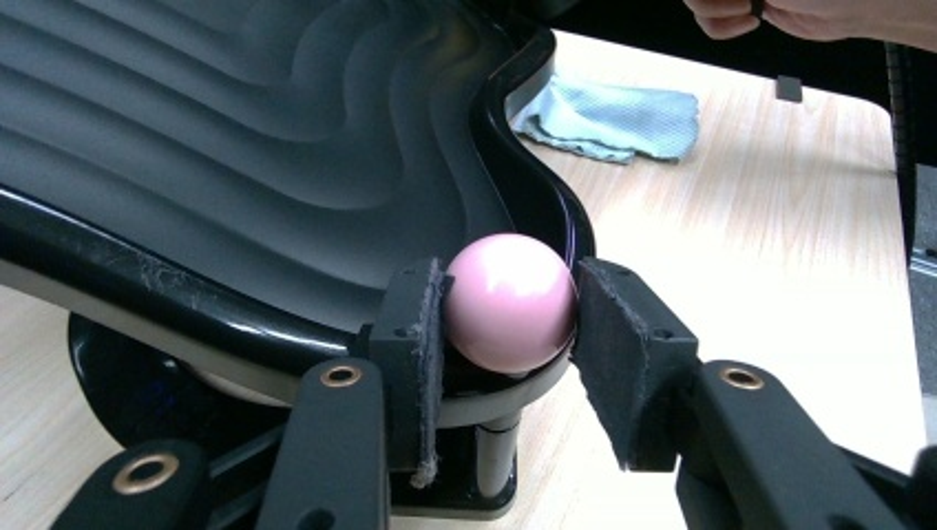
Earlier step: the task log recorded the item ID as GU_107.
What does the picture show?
A two-jawed gripper is positioned around a shiny pink ball at the edge of a black, rippled tray-like object on a wooden table.
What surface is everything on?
A light wood-grain tabletop
How much is the width of the pink ball at (509, 301)? Report lengths in cm.
Roughly 2.6cm.
So how far away from us is the pink ball at (509, 301) in this picture? Report lengths in cm.
Roughly 9.0cm.
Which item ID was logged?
GU_107
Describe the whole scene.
A black gripper has its two jaws on either side of a glossy pink ball at the corner of a black, wavy-surfaced tray-like object with a raised rim. The object stands on a light wood-grain table, with a folded light blue cloth lying behind it. Part of a person's hand is visible at the top right.
